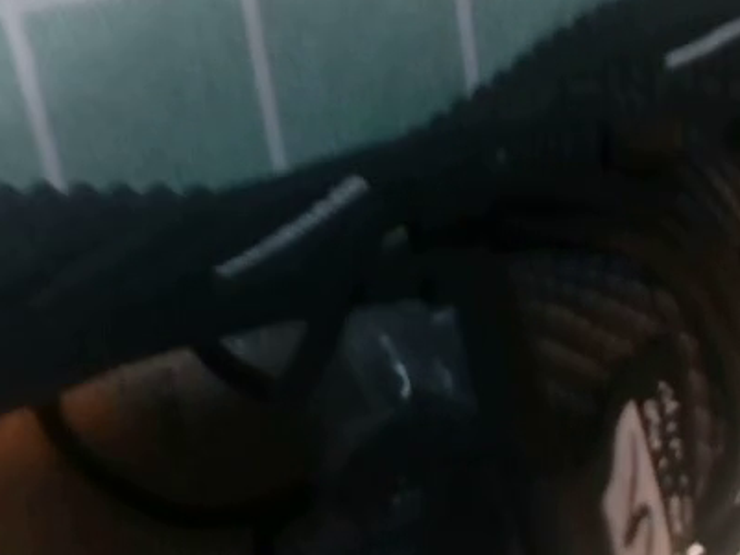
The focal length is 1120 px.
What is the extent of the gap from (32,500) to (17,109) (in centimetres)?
6.6

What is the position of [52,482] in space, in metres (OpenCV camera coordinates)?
(-0.052, 0.033, 0.181)

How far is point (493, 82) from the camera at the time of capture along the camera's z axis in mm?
213

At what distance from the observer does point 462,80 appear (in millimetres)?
215

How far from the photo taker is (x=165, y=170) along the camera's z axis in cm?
20.2

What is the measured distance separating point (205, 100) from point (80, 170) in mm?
25

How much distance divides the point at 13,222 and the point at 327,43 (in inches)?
2.53

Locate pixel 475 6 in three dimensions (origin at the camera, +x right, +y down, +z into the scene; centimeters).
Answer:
(2.0, -5.0, 21.4)

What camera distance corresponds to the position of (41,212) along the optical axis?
189 mm

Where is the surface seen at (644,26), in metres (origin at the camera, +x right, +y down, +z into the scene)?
(0.049, -0.045, 0.205)

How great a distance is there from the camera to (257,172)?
0.207 m

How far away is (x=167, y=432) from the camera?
0.617 feet

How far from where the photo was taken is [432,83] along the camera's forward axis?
0.701 ft

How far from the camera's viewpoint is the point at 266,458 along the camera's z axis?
7.60 inches

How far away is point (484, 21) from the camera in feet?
0.705

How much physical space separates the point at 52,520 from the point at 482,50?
0.116 m
